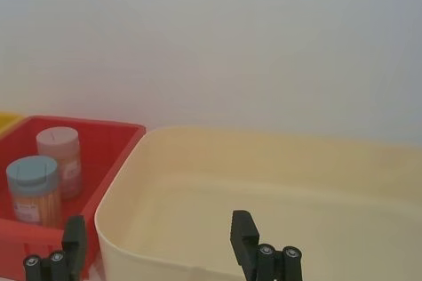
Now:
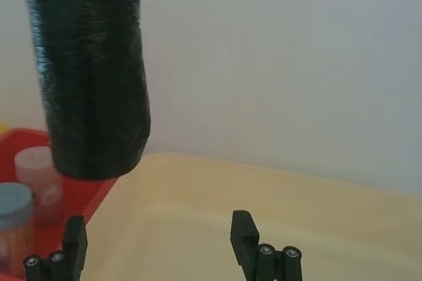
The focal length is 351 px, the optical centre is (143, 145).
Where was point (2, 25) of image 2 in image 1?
[12, 20]
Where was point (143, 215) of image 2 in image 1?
[158, 184]
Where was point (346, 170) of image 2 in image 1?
[346, 129]
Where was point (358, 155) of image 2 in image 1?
[356, 113]
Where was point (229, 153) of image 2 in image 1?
[235, 123]
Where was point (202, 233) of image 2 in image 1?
[214, 196]
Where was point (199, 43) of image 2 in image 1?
[198, 20]
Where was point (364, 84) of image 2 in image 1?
[356, 44]
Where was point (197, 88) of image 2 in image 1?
[200, 63]
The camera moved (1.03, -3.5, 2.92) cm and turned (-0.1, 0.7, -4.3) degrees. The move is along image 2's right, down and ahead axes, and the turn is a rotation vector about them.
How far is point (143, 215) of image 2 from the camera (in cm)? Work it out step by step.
In image 1: (158, 184)
Lens distortion: small
Corrected for the turn = (158, 184) rotated by (0.1, -0.7, 4.3) degrees = (151, 184)
Shift in y = 184 - 215 = -31 px
Pixels from centre = 184 - 145 = 39 px
Depth = (focal length * move down - pixels from centre * move ahead) / shift = (351 * (-3.5) - 39 * 2.92) / (-31) = (-1228.5 - 113.88) / (-31) = -1342.38 / (-31) = 43.3 cm
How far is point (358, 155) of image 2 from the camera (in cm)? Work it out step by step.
In image 1: (356, 113)
Lens distortion: small
Corrected for the turn = (356, 113) rotated by (0.1, -0.7, 4.3) degrees = (352, 128)
Shift in y = 128 - 155 = -27 px
Pixels from centre = 128 - 145 = -17 px
Depth = (focal length * move down - pixels from centre * move ahead) / shift = (351 * (-3.5) - (-17) * 2.92) / (-27) = (-1228.5 - (-49.64)) / (-27) = -1178.86 / (-27) = 43.7 cm
